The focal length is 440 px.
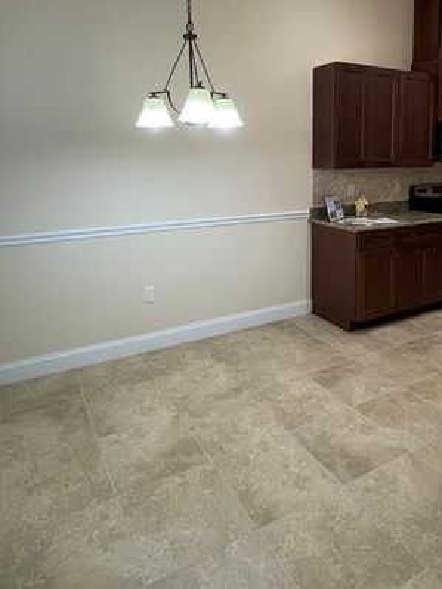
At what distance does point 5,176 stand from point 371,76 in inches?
118

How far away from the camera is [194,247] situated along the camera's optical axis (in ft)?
11.5

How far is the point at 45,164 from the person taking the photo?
2.90 metres

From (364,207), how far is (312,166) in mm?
635

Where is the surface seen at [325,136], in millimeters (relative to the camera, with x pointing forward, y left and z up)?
(3577, -921, 1389)

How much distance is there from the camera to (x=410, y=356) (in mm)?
3306

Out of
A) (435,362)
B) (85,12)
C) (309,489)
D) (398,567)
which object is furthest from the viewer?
(435,362)

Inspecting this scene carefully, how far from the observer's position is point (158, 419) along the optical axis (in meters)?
2.75

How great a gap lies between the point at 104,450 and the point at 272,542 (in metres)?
1.00

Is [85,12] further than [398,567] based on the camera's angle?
Yes

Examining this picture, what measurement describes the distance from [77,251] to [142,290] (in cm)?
56

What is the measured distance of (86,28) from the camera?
272cm

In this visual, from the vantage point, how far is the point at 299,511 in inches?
81.6

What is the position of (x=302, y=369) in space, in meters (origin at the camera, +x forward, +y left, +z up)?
(3.20, -0.58, -0.48)

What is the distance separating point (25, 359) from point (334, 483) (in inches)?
83.6

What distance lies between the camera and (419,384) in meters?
2.94

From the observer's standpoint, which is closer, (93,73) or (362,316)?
(93,73)

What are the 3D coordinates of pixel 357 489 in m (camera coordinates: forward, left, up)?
(2.16, -0.62, -0.83)

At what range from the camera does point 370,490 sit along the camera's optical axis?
2.15 metres

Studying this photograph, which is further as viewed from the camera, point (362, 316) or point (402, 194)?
point (402, 194)

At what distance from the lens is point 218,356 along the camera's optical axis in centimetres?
344

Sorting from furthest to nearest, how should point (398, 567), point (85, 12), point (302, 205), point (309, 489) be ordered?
point (302, 205)
point (85, 12)
point (309, 489)
point (398, 567)

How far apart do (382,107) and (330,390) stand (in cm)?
249
